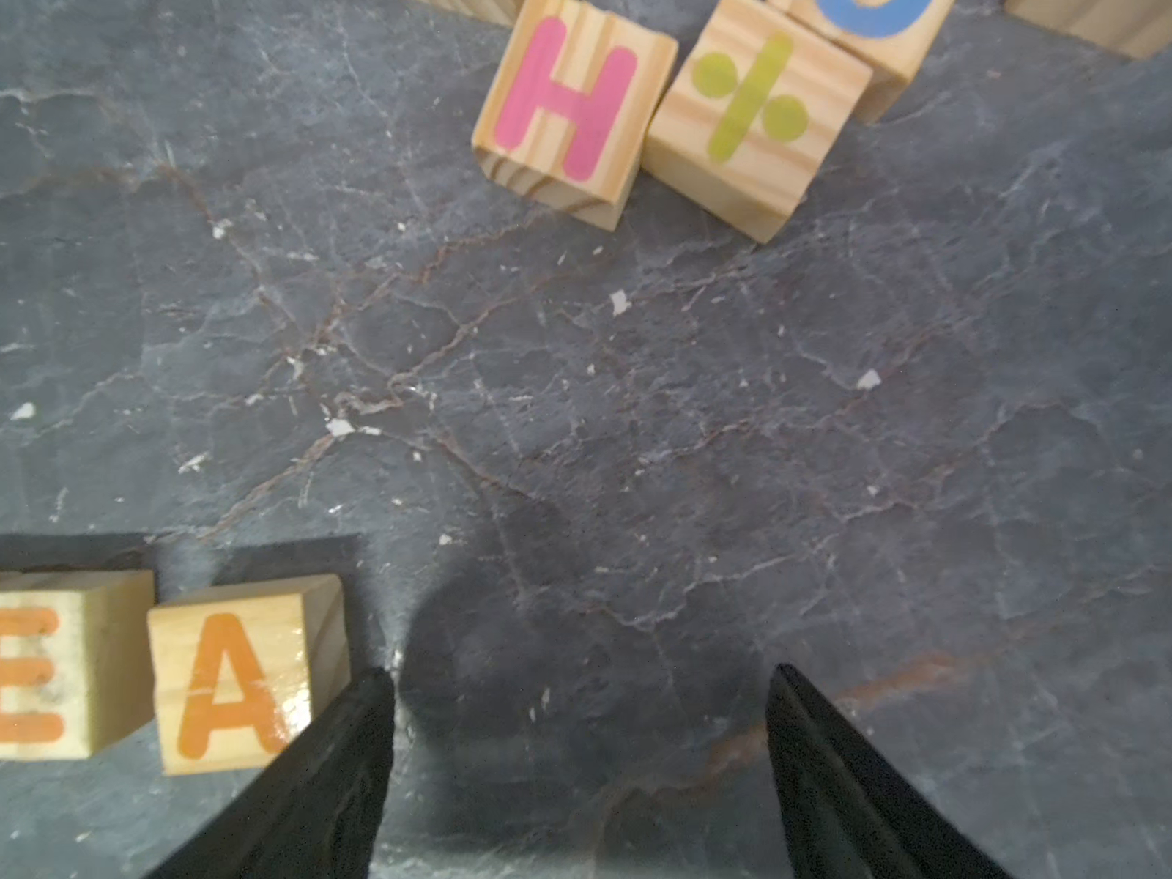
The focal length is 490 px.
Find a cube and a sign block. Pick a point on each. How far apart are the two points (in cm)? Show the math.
Cube: pixel (888, 31), depth ≈ 8.9 cm
Sign block: pixel (766, 89), depth ≈ 9.0 cm
Difference in the image plane ≈ 2.4 cm
Depth difference = 9.0 - 8.9 = 0.1 cm
Distance = √(difference in the image plane² + depth difference²) = √(2.4² + 0.1²) = 2.4 cm
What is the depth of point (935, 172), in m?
0.101
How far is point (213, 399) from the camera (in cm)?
10.7
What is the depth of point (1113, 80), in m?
0.100
